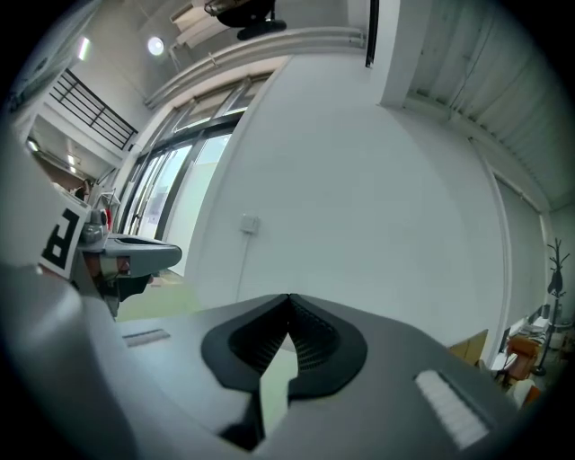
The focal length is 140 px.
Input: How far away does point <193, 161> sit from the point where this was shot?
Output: roughly 143.6 centimetres
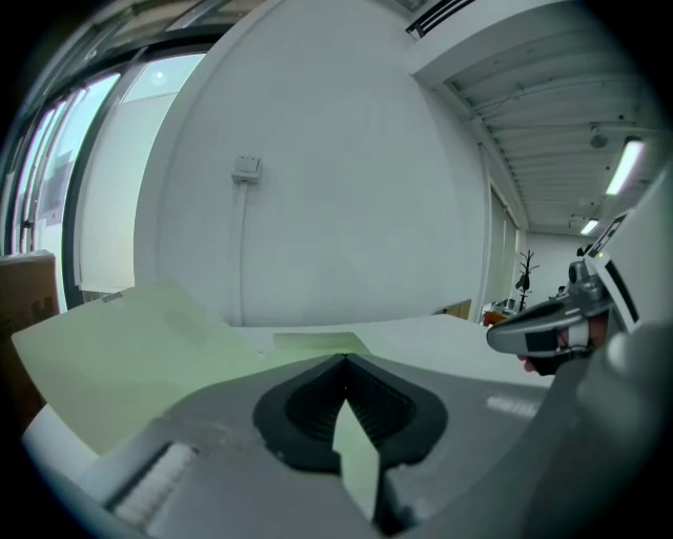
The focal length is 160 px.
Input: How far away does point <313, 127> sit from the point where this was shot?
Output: roughly 47.0 centimetres
